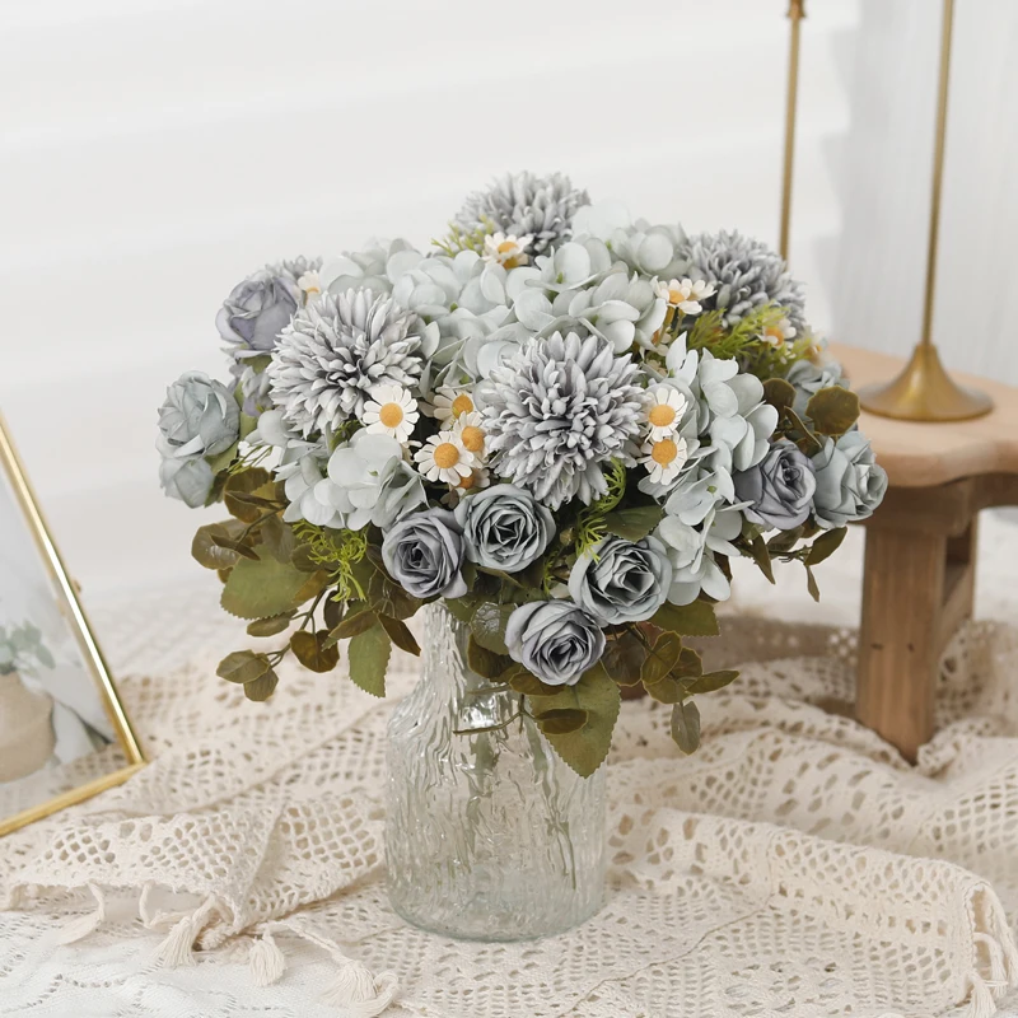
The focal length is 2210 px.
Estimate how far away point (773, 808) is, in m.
1.162
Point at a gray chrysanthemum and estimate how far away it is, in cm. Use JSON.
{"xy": [563, 416], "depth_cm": 90.7}
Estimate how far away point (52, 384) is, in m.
1.574
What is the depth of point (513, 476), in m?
0.925
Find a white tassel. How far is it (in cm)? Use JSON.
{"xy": [185, 937], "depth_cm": 101.9}
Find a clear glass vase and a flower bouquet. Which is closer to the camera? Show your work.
Clear glass vase: pixel (485, 807), depth ~ 102.4 cm
Flower bouquet: pixel (515, 458), depth ~ 91.0 cm
Depths: 91.0 < 102.4
Closer to the camera: flower bouquet
